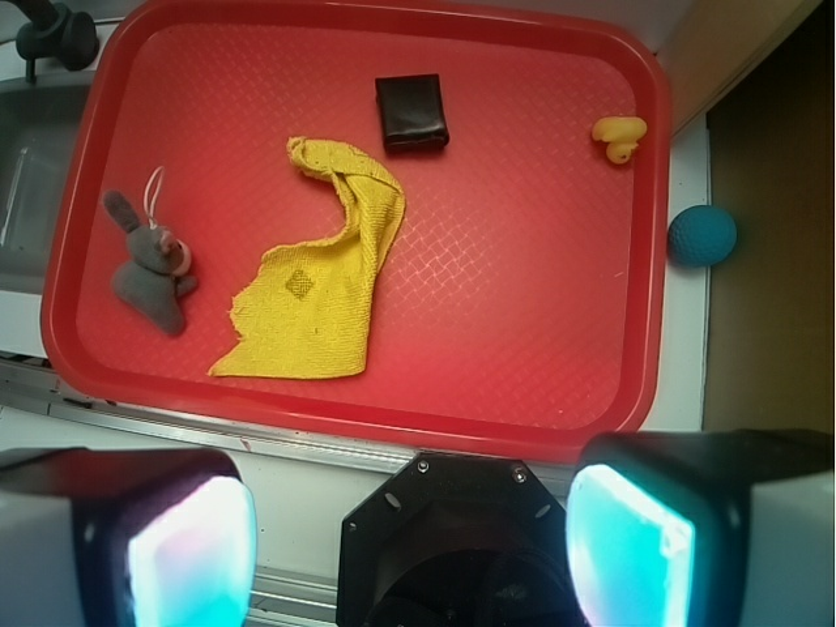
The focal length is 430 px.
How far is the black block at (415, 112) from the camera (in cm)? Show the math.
Actual span ≈ 4.1 cm
Endpoints: (380, 118), (442, 109)
Apparent span = √((442 − 380)² + (118 − 109)²) = 63 px
Distance = focal length × actual span / apparent span = 430 × 4.1 / 63 = 28.0 cm
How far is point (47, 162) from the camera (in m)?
0.307
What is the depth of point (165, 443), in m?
0.276
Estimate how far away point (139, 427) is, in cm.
27.9
